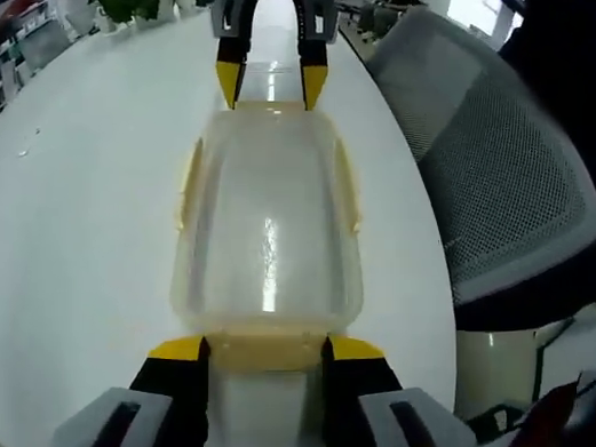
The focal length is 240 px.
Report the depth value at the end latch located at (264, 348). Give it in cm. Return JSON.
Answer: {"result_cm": 11.6}
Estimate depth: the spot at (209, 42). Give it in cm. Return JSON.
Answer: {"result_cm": 37.5}
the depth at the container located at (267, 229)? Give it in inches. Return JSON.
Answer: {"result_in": 6.5}
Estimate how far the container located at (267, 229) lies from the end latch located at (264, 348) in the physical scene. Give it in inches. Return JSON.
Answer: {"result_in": 3.1}
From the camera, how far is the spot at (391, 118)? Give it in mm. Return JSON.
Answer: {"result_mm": 277}
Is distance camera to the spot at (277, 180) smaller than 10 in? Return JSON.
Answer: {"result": true}
